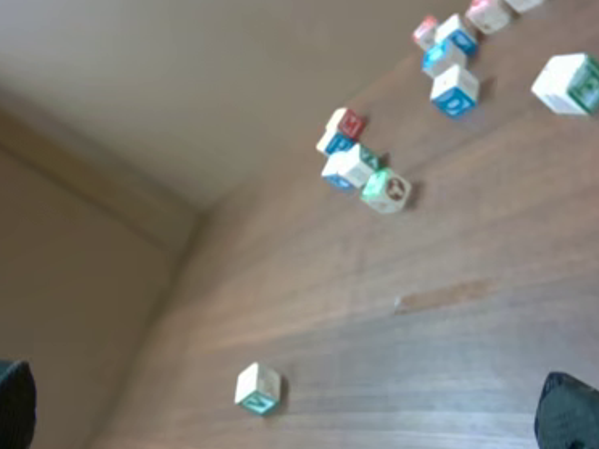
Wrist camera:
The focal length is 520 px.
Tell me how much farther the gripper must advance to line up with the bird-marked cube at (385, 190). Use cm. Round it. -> ~37 cm
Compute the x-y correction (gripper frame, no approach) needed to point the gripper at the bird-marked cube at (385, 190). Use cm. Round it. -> Right 9 cm, down 12 cm
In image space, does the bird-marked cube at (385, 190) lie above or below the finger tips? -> Above
